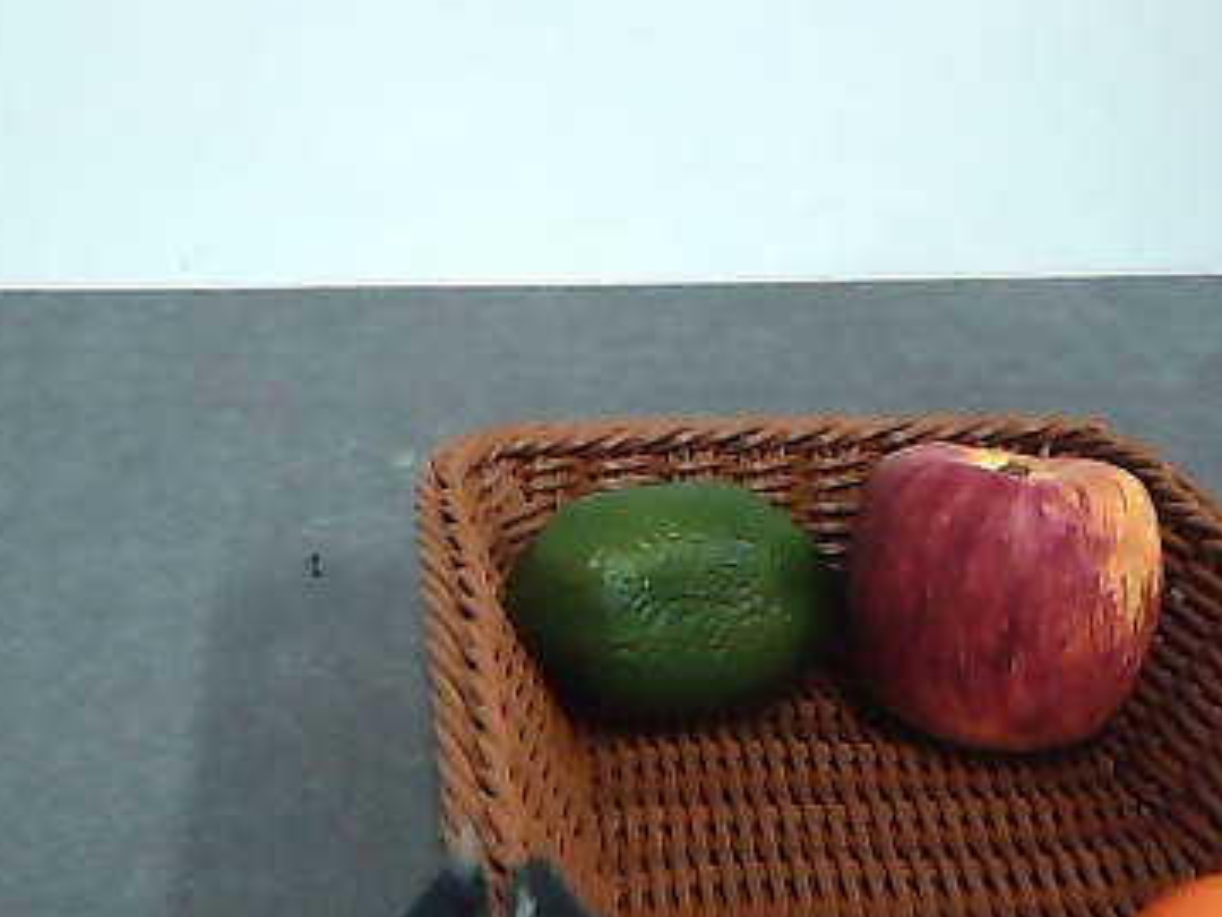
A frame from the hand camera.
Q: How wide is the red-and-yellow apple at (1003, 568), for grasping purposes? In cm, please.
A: Around 7 centimeters across.
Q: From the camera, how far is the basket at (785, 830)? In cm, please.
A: 35 centimeters.
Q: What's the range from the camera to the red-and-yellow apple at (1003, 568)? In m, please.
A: The depth is 0.34 meters.
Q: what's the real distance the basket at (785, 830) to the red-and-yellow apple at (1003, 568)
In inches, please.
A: I get 3 inches.
